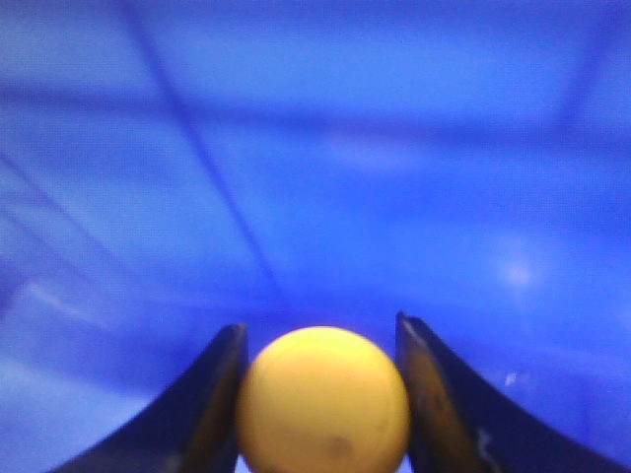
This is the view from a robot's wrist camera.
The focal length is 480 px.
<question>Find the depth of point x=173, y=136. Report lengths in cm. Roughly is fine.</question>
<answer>About 11 centimetres from the camera.</answer>
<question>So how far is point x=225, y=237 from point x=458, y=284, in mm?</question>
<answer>I get 75 millimetres.</answer>
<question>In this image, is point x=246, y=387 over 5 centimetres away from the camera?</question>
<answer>yes</answer>
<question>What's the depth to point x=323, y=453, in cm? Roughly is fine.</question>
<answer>Roughly 9 centimetres from the viewpoint.</answer>
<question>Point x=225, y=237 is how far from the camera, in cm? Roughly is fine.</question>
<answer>The camera is 16 centimetres from point x=225, y=237.</answer>
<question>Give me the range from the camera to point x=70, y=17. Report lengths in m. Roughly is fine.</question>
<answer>Point x=70, y=17 sits about 0.09 metres away.</answer>
